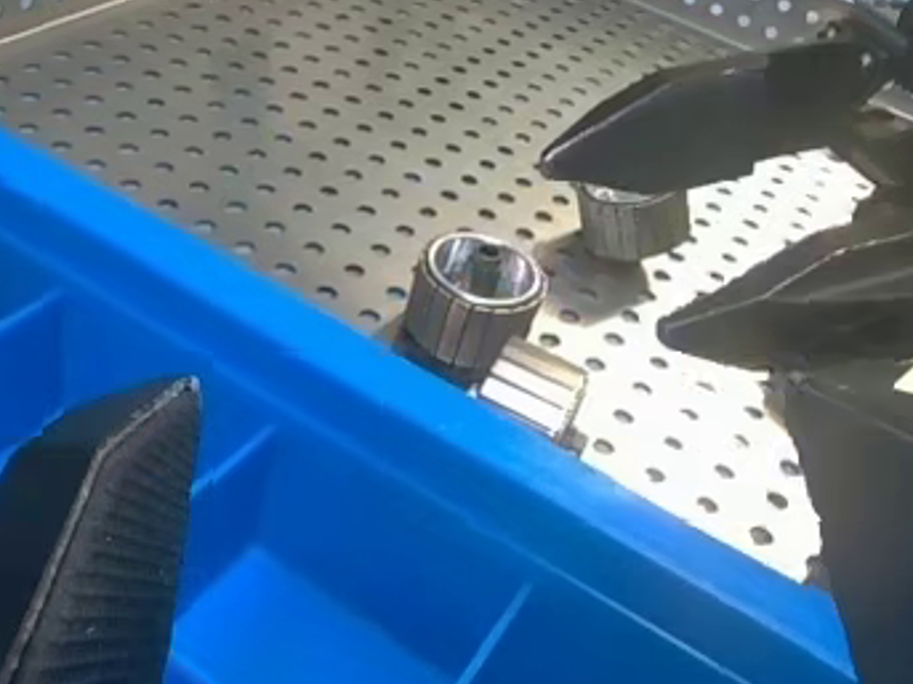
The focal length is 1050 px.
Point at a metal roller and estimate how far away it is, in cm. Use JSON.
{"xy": [480, 288], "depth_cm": 28.9}
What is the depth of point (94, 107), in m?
0.361
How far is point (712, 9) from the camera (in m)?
0.521
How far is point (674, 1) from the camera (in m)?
0.529
